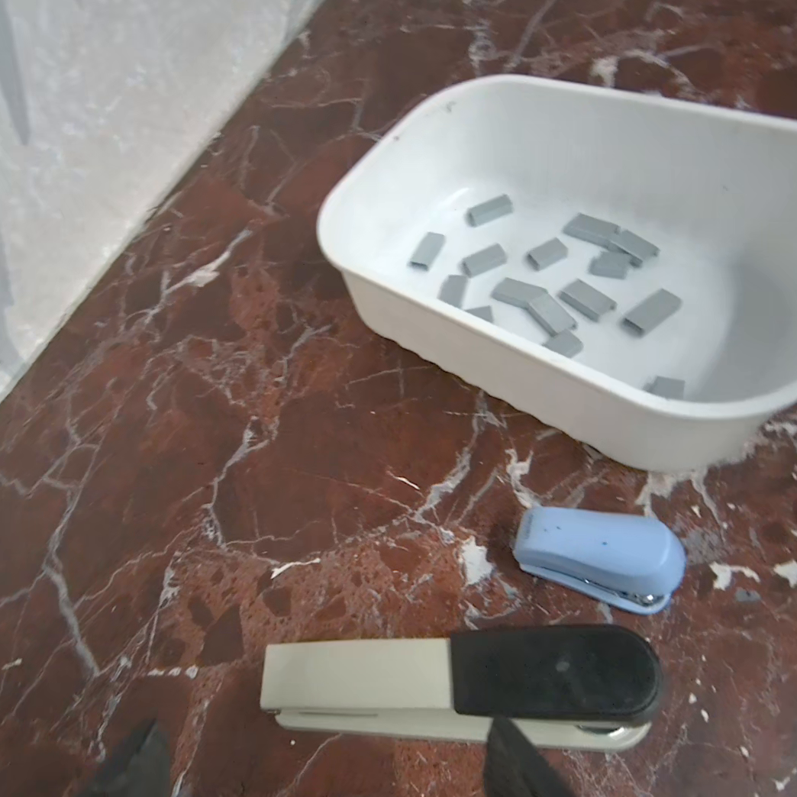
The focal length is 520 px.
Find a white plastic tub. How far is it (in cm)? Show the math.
Pixel: (587, 419)
Edge pixels: (524, 412), (687, 102)
Apparent size = sqrt((687 - 524)**2 + (412 - 102)**2) = 350 px
Physical size ~ 17.3 cm
Distance from the camera = focal length * physical size / apparent size = 520 * 17.3 / 350 = 25.7 cm
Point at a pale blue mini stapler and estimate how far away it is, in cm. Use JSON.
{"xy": [598, 554], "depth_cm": 20.1}
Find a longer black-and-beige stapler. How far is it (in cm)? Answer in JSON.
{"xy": [469, 680], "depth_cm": 17.8}
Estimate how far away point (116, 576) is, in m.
0.298
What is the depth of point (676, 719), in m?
0.198
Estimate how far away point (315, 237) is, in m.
0.392
